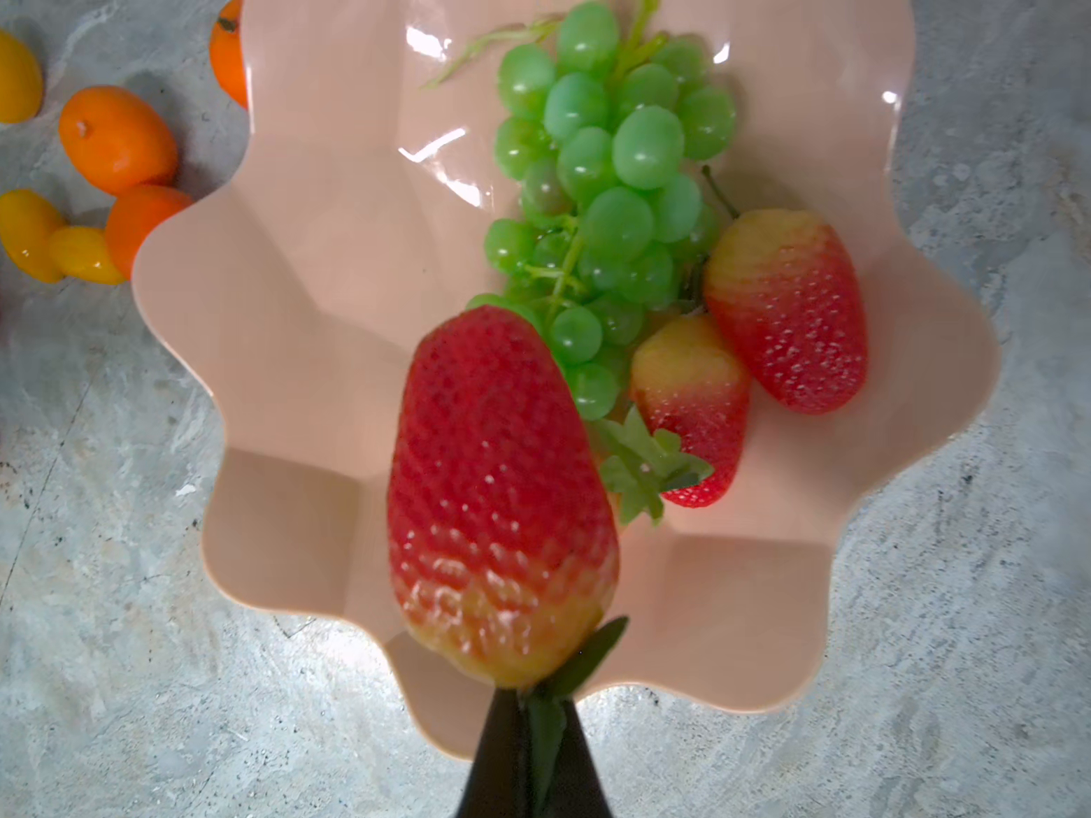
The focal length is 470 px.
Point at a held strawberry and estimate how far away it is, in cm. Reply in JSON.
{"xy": [497, 493], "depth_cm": 7.5}
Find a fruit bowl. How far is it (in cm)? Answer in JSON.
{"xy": [312, 291], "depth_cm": 19.0}
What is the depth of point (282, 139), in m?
0.169
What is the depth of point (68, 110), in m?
0.201
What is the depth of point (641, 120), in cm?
12.1
